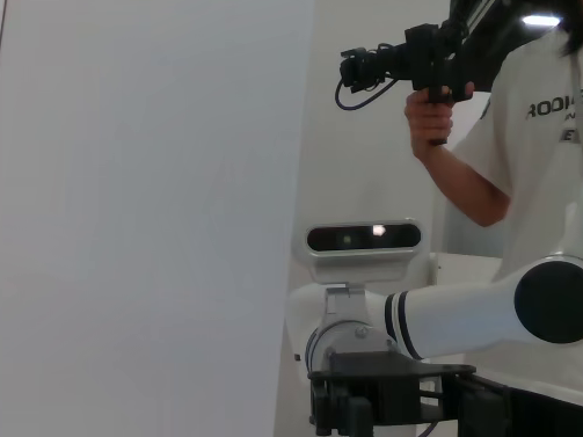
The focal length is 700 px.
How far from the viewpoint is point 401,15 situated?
200.4 cm

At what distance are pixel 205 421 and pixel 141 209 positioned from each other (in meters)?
0.274

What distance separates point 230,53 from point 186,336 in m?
0.366

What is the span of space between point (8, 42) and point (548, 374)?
91.4cm

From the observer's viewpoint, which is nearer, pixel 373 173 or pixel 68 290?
pixel 68 290

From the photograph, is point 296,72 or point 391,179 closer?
point 296,72

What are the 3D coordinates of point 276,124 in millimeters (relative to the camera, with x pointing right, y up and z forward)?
(-20, 122, 911)

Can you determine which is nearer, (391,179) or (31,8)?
(31,8)

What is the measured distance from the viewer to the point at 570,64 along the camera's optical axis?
1.218 m

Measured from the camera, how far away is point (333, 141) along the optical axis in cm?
191.8

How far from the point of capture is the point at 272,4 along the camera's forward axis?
0.927 meters

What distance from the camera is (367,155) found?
1922 mm

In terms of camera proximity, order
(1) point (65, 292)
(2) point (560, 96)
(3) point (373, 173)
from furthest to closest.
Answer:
(3) point (373, 173) → (2) point (560, 96) → (1) point (65, 292)

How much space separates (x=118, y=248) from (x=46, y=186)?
0.116 metres

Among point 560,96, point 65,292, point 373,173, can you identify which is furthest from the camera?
point 373,173

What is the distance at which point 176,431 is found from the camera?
874 mm

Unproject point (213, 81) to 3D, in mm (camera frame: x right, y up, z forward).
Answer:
(-100, 177, 906)

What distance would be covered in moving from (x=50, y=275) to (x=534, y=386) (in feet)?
2.464

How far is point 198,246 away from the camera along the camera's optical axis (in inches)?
34.90

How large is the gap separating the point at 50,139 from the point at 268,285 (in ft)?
1.068

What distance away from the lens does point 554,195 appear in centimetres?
121.1

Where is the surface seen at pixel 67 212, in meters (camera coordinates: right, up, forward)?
(-0.273, 0.007, 0.867)

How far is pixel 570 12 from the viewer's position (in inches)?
48.11
